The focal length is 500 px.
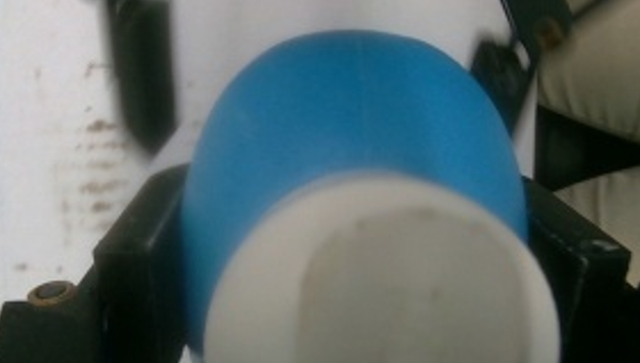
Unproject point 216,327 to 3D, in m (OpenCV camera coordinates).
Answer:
(-0.014, 0.019, 0.065)

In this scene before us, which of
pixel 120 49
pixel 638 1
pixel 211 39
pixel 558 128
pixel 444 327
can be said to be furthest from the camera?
pixel 558 128

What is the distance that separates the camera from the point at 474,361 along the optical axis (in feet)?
0.207

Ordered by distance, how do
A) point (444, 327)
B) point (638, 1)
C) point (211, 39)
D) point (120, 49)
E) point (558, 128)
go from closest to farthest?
point (444, 327), point (120, 49), point (211, 39), point (638, 1), point (558, 128)

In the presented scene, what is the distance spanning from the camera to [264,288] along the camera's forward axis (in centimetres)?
6.3

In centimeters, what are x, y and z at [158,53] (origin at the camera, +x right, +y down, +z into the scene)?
(-4.4, -3.5, 13.3)

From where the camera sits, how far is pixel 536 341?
0.066 meters

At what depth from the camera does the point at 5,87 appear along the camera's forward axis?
27.1cm

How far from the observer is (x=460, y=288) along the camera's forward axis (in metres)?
0.063

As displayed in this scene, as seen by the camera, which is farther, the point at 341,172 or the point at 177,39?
the point at 177,39

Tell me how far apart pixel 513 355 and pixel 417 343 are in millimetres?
13

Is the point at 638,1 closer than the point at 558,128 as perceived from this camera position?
Yes

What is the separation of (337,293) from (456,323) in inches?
0.60

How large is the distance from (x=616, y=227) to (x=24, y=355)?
44.1 centimetres

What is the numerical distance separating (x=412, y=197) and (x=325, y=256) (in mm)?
13

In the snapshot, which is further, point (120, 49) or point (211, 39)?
point (211, 39)

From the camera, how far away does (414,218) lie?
2.47 inches

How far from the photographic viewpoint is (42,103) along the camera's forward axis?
27.1cm

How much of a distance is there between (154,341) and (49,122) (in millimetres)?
243

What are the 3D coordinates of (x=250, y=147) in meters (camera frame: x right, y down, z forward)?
(-0.011, -0.005, 0.077)

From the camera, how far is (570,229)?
8.4 cm

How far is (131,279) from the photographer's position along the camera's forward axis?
72mm
